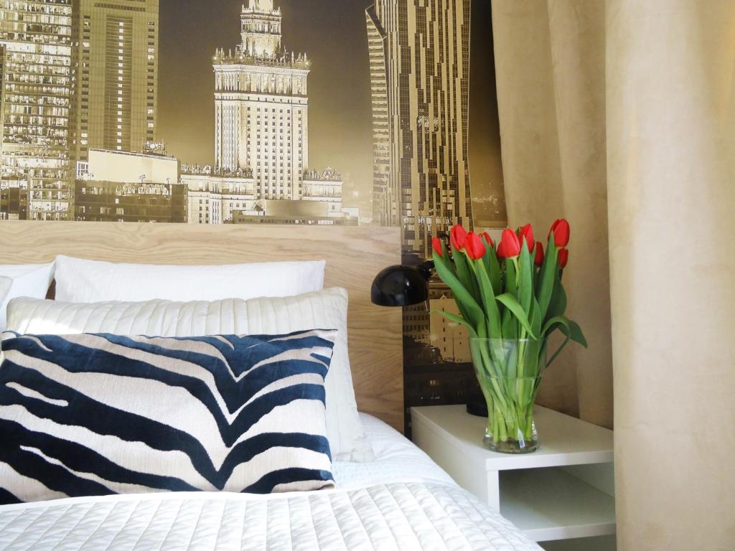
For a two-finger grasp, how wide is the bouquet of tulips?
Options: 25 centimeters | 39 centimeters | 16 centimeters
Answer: 25 centimeters
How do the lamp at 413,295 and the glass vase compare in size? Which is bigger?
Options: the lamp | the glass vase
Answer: the lamp
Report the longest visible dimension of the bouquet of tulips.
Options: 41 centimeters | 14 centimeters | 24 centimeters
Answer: 41 centimeters
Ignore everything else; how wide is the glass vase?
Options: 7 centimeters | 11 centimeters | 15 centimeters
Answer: 11 centimeters
